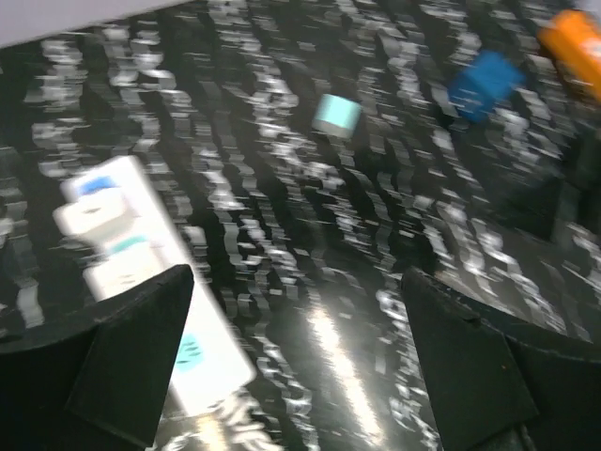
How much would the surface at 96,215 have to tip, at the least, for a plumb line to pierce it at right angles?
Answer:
2°.
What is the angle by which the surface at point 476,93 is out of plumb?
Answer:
2°.
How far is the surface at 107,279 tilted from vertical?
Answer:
85°.
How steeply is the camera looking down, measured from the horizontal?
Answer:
74°.
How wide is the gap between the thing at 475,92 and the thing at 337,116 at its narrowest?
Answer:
133 mm.
